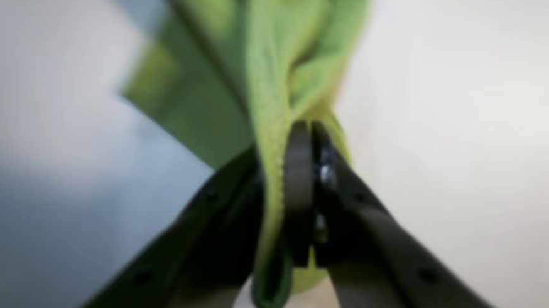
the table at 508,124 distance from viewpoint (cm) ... 15.2
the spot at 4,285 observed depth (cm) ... 20.9
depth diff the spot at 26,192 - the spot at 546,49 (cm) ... 5.3
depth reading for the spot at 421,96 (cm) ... 15.7
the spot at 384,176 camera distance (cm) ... 16.4
